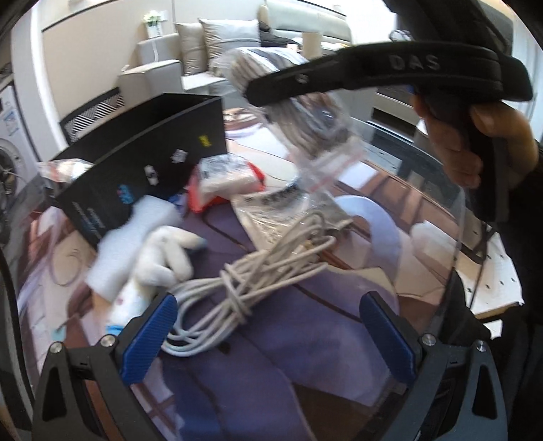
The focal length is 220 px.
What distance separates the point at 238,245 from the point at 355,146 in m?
0.11

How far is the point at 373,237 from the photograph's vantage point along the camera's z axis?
0.545ft

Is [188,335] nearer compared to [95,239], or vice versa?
[188,335]

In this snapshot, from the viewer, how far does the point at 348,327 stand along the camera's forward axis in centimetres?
11.8

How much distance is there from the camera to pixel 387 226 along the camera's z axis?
17.4 centimetres

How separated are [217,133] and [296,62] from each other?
11.3cm

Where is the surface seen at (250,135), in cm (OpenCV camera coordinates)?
(-2.8, -11.6, 28.1)

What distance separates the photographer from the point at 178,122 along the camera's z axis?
0.16 m

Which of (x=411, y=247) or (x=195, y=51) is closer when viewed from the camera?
(x=411, y=247)

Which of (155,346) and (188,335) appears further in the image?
(188,335)

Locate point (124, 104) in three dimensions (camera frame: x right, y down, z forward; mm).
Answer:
(-1084, -879, 1181)

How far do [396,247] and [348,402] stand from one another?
0.12 meters

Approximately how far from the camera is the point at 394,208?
7.49 inches

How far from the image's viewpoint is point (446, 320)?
112 mm

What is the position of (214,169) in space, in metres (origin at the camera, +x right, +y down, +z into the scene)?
(-0.050, -0.046, 0.185)

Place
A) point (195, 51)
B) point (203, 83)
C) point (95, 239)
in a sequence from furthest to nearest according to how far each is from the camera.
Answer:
point (195, 51) → point (203, 83) → point (95, 239)

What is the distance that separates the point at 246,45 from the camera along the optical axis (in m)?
1.19

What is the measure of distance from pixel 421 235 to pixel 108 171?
26.6cm

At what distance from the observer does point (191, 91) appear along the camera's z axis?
0.92 meters

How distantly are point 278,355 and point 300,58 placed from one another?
0.652ft

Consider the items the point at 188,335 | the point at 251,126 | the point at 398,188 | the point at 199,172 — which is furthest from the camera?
the point at 251,126

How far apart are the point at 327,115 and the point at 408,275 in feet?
0.43

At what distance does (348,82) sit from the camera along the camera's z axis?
0.07 m
